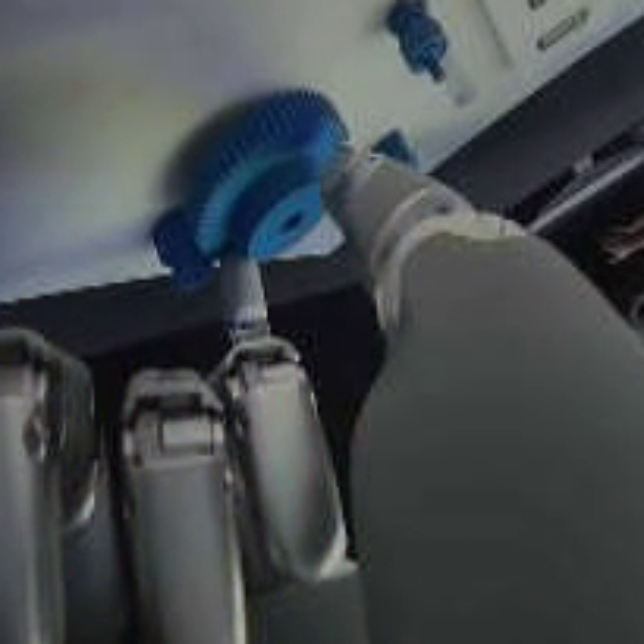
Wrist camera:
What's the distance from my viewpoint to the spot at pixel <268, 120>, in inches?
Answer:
4.7 in.
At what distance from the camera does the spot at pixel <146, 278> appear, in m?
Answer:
0.203 m.
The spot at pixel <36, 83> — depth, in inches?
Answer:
2.9 in.
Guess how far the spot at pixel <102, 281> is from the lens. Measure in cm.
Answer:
16.9 cm.
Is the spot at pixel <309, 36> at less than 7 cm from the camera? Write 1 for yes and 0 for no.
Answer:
0
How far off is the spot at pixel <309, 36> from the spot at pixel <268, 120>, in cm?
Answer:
2.3 cm.
